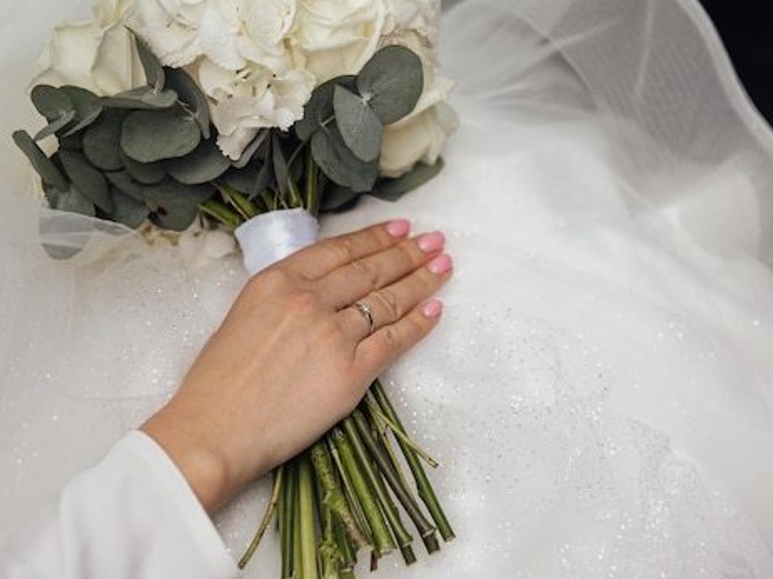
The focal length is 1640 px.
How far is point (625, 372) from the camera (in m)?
0.843
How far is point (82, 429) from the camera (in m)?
0.798
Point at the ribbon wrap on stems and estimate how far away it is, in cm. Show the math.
Position in the image: (276, 236)
Edges: (242, 251), (316, 219)
Apparent span = √((316 - 242)² + (251 - 219)²) = 81 px
Real span ≈ 4.2 cm
Depth = focal length × real span / apparent span = 1640 × 4.2 / 81 = 85.0 cm
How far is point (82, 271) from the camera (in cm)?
84.8
